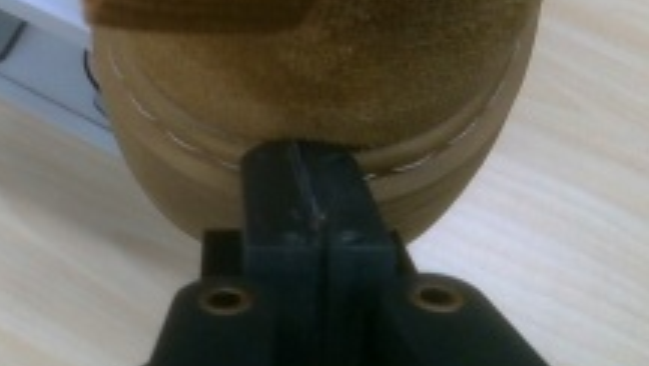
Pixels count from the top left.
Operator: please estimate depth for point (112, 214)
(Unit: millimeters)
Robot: 322 millimeters
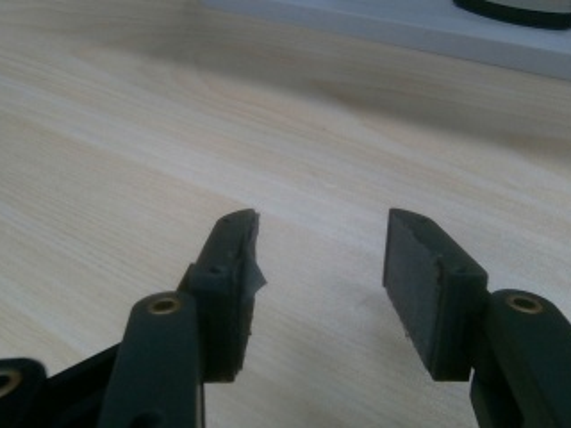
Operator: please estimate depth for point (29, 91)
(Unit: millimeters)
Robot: 224 millimeters
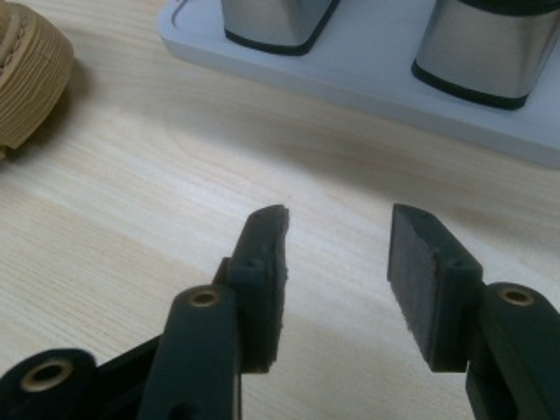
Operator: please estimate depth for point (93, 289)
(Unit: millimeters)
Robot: 172 millimeters
